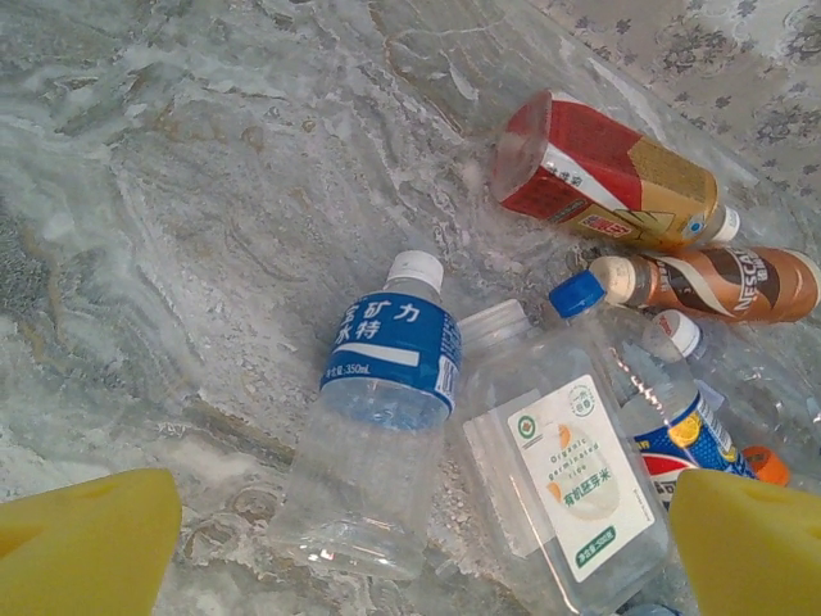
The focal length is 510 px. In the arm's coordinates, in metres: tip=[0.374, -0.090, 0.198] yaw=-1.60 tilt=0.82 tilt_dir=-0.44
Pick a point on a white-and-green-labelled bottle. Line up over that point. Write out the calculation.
White-and-green-labelled bottle: at (565, 481)
Going straight down, the gripper lands at: (302, 476)
Gap right in the image ≈ 0.133 m
Gap up in the image ≈ -0.004 m
Image right, in the arm's axes = (cos(yaw), sin(yaw)) = (cos(-1.60), sin(-1.60)) = (-0.029, -1.000)
Image up, in the arm's axes = (-sin(yaw), cos(yaw)) = (1.000, -0.029)
Move = gap right × image right + gap up × image up = 0.133 × (-0.029, -1.000) + (-0.004) × (1.000, -0.029) = (-0.008, -0.133) m
Goal = tip + move = (0.374, -0.090) + (-0.008, -0.133) = (0.366, -0.223) m
Distance to move = √((-0.008)² + (-0.133)²) = 0.133 m
Lined up to begin with (within 0.02 m)? 0.133 ≥ 0.02, so no
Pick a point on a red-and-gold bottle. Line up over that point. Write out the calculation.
Red-and-gold bottle: at (603, 173)
Going straight down, the gripper lands at: (302, 476)
Gap right in the image ≈ 0.163 m
Gap up in the image ≈ 0.169 m
Image right, in the arm's axes = (cos(yaw), sin(yaw)) = (cos(-1.60), sin(-1.60)) = (-0.029, -1.000)
Image up, in the arm's axes = (-sin(yaw), cos(yaw)) = (1.000, -0.029)
Move = gap right × image right + gap up × image up = 0.163 × (-0.029, -1.000) + 0.169 × (1.000, -0.029) = (0.164, -0.168) m
Goal = tip + move = (0.374, -0.090) + (0.164, -0.168) = (0.538, -0.258) m
Distance to move = √(0.164² + (-0.168)²) = 0.235 m
Lined up to begin with (within 0.02 m)? 0.235 ≥ 0.02, so no
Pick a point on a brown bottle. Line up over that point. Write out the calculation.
Brown bottle: at (725, 282)
Going straight down, the gripper lands at: (302, 476)
Gap right in the image ≈ 0.271 m
Gap up in the image ≈ 0.120 m
Image right, in the arm's axes = (cos(yaw), sin(yaw)) = (cos(-1.60), sin(-1.60)) = (-0.029, -1.000)
Image up, in the arm's axes = (-sin(yaw), cos(yaw)) = (1.000, -0.029)
Move = gap right × image right + gap up × image up = 0.271 × (-0.029, -1.000) + 0.120 × (1.000, -0.029) = (0.112, -0.274) m
Goal = tip + move = (0.374, -0.090) + (0.112, -0.274) = (0.486, -0.364) m
Distance to move = √(0.112² + (-0.274)²) = 0.296 m
Lined up to begin with (within 0.02 m)? 0.296 ≥ 0.02, so no
